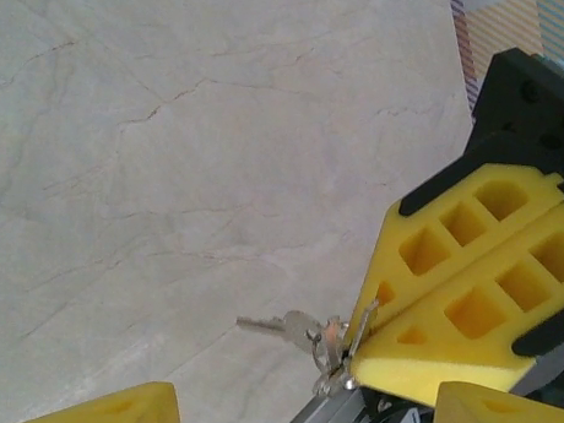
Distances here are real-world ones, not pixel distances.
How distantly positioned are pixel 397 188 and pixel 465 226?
35.7 centimetres

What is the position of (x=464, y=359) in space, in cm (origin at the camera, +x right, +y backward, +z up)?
(4.0, -10.1, -3.2)

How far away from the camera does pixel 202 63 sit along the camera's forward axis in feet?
1.005

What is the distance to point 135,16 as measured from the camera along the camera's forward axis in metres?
0.274

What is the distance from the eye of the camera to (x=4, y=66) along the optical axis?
22.5 centimetres

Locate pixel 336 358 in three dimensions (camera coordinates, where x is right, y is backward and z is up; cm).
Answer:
(1.3, -11.6, -3.6)

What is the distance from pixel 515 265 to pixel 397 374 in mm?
37

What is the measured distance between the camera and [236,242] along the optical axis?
0.320 meters

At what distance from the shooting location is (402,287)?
114mm

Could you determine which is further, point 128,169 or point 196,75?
point 196,75

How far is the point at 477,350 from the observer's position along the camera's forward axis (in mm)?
102

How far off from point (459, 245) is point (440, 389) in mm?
39

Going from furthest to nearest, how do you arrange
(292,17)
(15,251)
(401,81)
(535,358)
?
(401,81)
(292,17)
(15,251)
(535,358)

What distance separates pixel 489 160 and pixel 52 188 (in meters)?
0.201

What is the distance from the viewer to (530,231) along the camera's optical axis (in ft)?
0.363

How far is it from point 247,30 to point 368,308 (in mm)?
270

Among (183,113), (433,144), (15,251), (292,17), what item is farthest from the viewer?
(433,144)

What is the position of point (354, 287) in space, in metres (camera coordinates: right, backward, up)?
(0.063, -0.412, -0.066)

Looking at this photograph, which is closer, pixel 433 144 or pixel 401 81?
pixel 401 81

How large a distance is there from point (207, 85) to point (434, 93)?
12.54 inches

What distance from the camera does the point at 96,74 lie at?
0.840 ft

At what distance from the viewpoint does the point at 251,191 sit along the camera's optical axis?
0.331m

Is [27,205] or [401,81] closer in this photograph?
[27,205]
